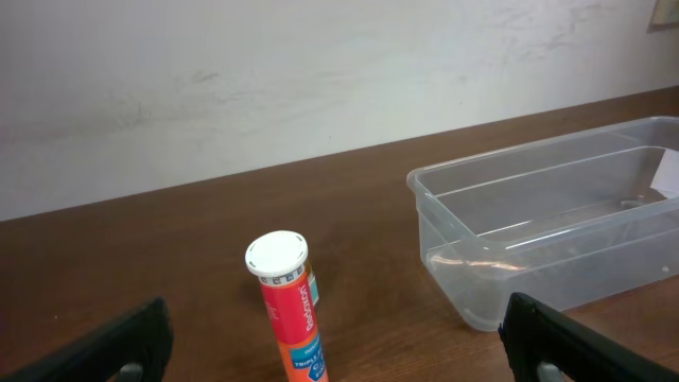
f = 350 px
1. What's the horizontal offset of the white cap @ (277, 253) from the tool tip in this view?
Approximately 3.3cm to the left.
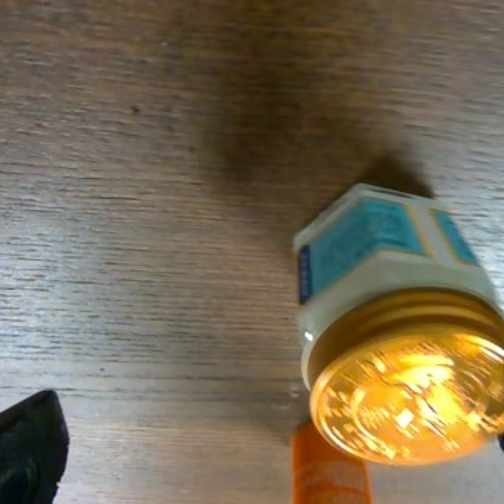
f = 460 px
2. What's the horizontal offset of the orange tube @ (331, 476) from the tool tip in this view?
Approximately 1.4cm to the right.
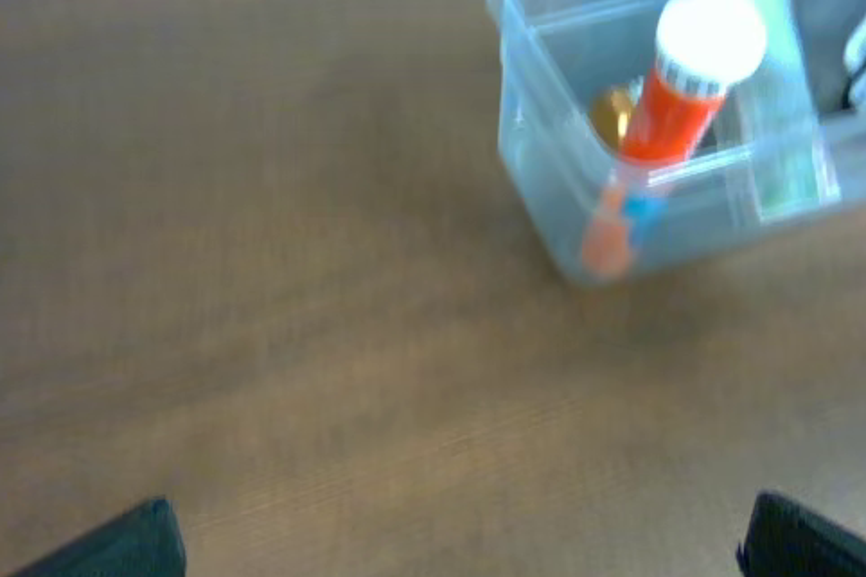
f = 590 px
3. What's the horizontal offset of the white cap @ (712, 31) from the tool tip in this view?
Approximately 7.9cm to the right.
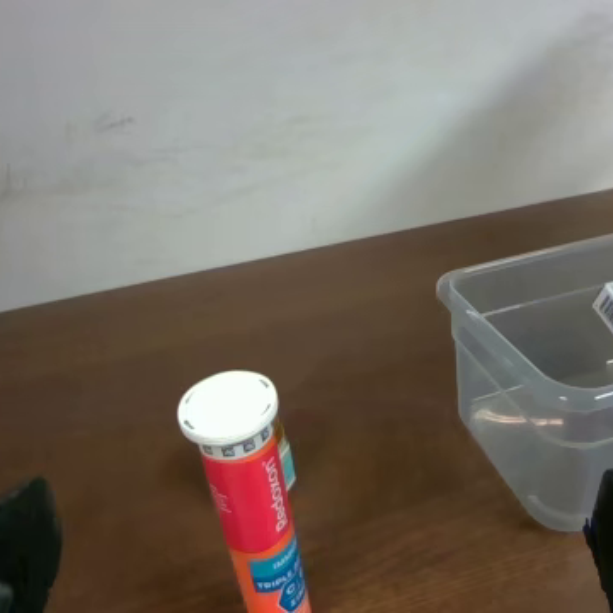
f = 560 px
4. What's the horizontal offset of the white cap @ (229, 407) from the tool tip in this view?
Approximately 3.3cm to the left.
